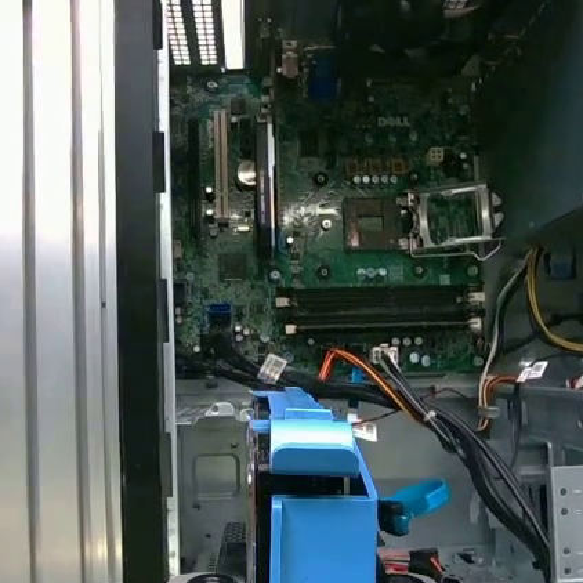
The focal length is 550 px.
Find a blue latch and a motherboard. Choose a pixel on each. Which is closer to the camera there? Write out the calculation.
Blue latch: at (427, 496), depth ≈ 25.8 cm
Motherboard: at (301, 171), depth ≈ 43.5 cm
Compare the depths: 25.8 < 43.5
Closer to the camera: blue latch
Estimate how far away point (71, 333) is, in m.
0.442
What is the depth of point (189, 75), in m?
0.435
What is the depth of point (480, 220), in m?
0.414
